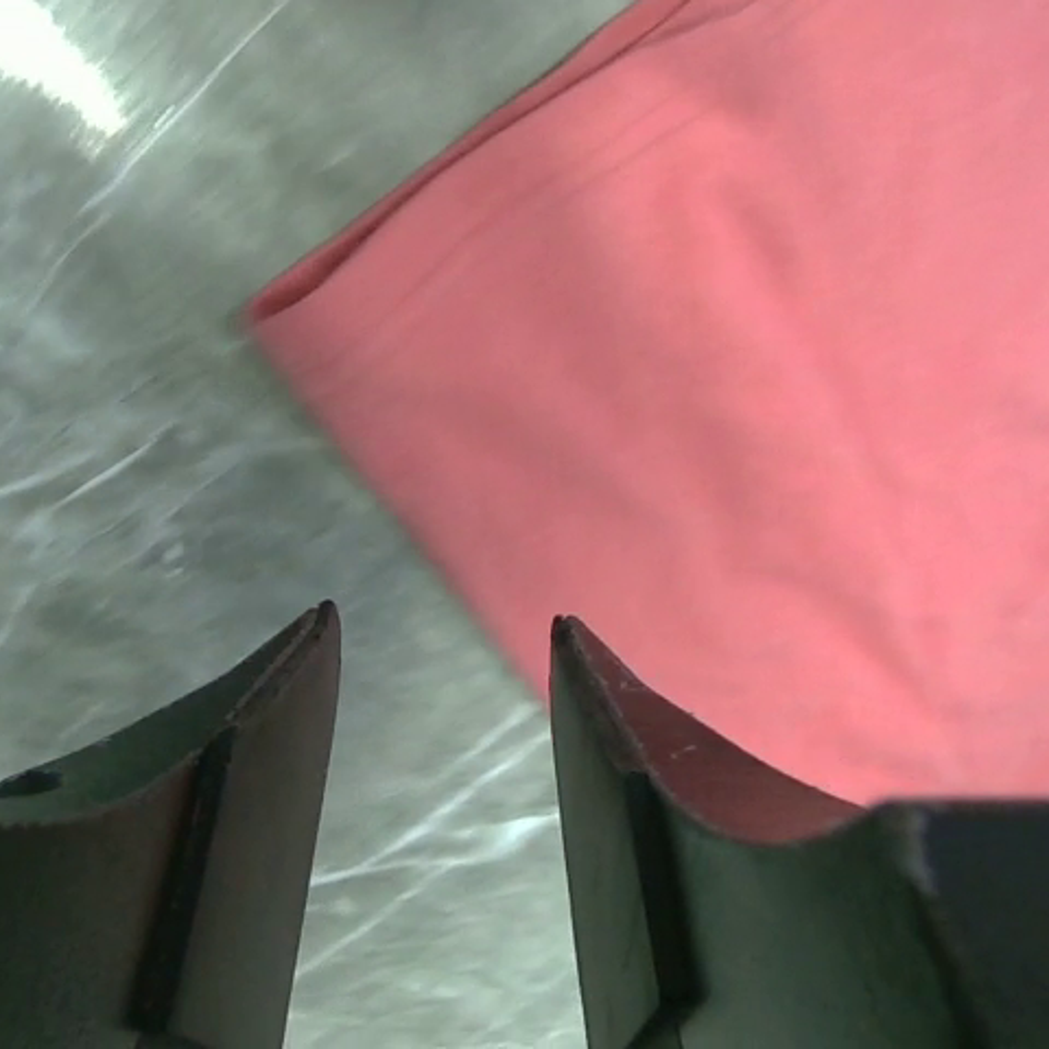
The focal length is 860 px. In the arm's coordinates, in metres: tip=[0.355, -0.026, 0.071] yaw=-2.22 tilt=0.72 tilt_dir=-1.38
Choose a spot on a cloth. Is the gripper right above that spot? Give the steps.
Cloth: at (759, 355)
Spot straight below the gripper: (327, 528)
Error right in the image ≈ 0.126 m
Error up in the image ≈ 0.031 m
Image right, in the arm's axes = (cos(yaw), sin(yaw)) = (cos(-2.22), sin(-2.22)) = (-0.605, -0.797)
Image up, in the arm's axes = (-sin(yaw), cos(yaw)) = (0.797, -0.605)
Move = error right * image right + error up * image up = 0.126 * (-0.605, -0.797) + 0.031 * (0.797, -0.605) = (-0.052, -0.119) m
Target = tip + move = (0.355, -0.026) + (-0.052, -0.119) = (0.303, -0.145) m
Length of the move = sqrt((-0.052)^2 + (-0.119)^2) = 0.130 m
Lined up (within 0.02 m)? 0.130 >= 0.02, so no
